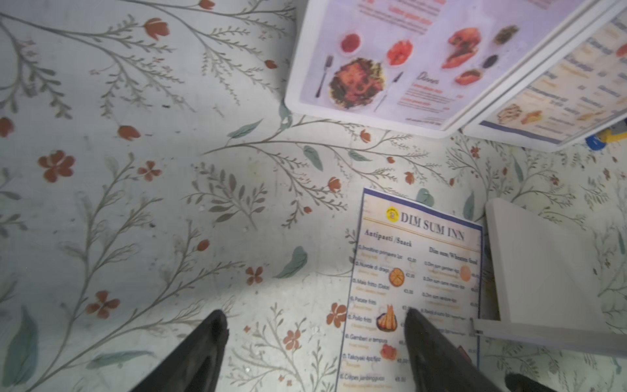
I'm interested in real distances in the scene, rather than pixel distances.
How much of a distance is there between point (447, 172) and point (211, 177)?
0.707 feet

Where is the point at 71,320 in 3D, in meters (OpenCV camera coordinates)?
(-0.131, 0.063, 0.118)

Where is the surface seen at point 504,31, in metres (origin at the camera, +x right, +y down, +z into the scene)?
(0.112, -0.090, 0.128)

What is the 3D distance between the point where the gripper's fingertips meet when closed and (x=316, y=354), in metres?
0.08

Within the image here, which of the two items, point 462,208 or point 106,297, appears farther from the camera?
point 462,208

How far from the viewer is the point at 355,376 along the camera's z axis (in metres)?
0.16

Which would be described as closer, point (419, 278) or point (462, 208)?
point (419, 278)

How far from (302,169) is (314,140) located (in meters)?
0.03

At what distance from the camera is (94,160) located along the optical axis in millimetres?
132

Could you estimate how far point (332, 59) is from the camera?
0.14m

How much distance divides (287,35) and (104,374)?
24.4 centimetres

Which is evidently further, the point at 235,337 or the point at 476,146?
the point at 476,146

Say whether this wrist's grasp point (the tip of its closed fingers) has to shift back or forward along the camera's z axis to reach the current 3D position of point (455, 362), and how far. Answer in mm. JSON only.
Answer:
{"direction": "back", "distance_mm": 30}

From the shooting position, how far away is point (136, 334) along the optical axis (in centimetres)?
12.6

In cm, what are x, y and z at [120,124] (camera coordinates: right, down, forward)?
(-12.2, -4.2, 13.9)

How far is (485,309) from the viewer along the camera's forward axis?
211 mm

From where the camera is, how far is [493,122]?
217 mm

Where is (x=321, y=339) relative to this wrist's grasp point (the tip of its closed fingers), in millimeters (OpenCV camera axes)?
(6, 47, 63)

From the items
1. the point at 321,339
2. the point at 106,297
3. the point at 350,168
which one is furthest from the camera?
the point at 350,168

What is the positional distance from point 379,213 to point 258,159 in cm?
10.8

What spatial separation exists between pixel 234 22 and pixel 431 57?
0.15m

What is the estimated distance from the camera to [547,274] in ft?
0.78

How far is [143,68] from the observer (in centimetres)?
14.8

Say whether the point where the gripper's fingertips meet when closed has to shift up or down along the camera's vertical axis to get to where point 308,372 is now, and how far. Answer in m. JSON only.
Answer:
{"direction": "down", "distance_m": 0.065}

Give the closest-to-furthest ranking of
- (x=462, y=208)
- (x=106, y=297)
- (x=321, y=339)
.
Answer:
(x=106, y=297), (x=321, y=339), (x=462, y=208)

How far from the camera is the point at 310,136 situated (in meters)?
0.18

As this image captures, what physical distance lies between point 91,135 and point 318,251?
161 millimetres
